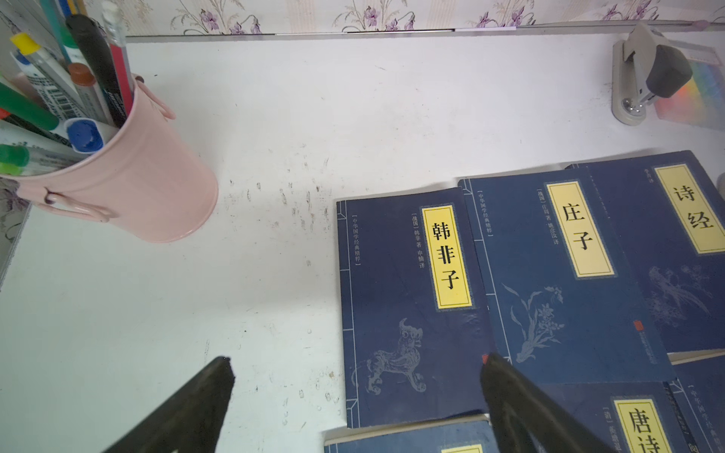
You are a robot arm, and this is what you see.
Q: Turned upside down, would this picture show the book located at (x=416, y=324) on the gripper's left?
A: yes
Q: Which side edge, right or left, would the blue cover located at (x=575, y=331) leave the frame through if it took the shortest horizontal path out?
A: right
